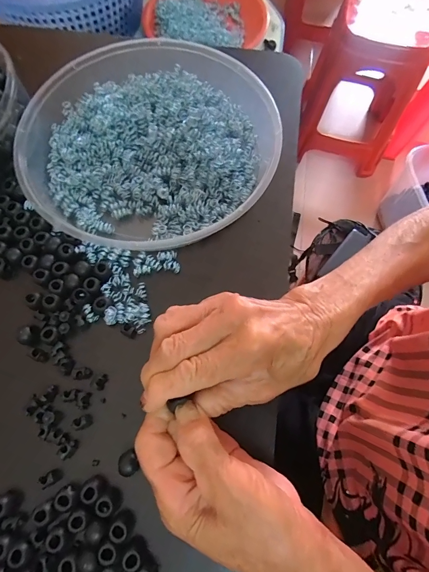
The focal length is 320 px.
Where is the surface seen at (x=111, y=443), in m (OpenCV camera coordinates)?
(-0.077, 0.117, 0.236)

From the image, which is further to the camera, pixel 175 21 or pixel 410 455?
pixel 175 21

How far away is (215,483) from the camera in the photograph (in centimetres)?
16.8

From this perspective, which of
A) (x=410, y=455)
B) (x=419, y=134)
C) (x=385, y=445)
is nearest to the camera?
(x=410, y=455)

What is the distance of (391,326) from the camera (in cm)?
39.2

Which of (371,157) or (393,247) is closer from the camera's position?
(393,247)

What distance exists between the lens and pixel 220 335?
0.190 m

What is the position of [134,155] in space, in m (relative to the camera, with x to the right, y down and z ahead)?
(-0.078, -0.126, 0.306)

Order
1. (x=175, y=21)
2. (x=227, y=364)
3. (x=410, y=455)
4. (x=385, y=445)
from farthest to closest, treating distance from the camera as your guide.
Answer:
(x=175, y=21), (x=385, y=445), (x=410, y=455), (x=227, y=364)

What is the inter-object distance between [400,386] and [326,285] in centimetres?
15.8

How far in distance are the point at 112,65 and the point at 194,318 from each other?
30.0 centimetres

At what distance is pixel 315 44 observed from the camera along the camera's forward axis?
1431mm

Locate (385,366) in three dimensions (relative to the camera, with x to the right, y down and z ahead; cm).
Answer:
(19.0, 8.9, 35.2)

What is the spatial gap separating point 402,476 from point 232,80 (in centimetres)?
39.3

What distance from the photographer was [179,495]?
0.180 metres

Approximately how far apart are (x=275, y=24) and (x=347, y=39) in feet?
1.589

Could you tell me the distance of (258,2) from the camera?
518mm

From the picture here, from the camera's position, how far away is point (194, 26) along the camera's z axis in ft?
1.606

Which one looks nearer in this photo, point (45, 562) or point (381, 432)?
point (45, 562)

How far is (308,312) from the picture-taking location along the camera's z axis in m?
0.227

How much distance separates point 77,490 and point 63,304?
0.451 ft

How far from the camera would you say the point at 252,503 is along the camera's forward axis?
0.164 meters

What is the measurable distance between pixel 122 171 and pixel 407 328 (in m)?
0.357
